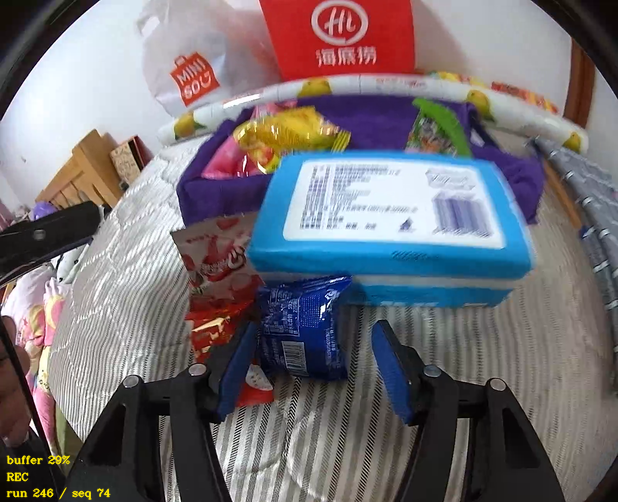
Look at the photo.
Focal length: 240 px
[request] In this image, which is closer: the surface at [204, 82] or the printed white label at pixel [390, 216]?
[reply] printed white label at pixel [390, 216]
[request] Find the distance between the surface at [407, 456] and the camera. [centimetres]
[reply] 9.2
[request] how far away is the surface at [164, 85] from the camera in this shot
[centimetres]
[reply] 29.6
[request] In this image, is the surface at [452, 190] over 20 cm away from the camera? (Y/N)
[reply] N.
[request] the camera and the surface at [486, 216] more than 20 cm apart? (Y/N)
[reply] N.
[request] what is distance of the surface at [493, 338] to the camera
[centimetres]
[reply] 11.7
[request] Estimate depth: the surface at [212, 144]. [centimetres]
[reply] 24.6
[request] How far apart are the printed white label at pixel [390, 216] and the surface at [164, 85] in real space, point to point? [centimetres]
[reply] 49.9
